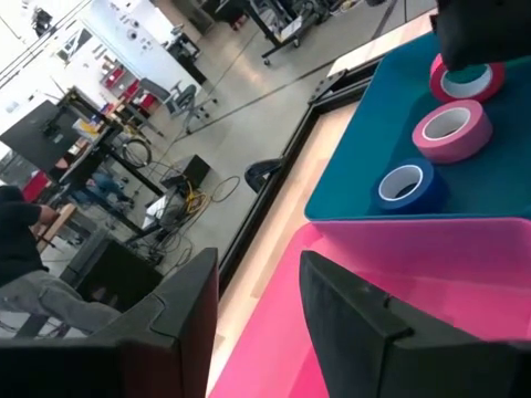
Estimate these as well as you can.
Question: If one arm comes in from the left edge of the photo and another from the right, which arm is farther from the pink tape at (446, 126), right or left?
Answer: left

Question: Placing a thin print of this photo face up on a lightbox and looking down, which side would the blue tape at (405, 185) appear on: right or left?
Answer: right

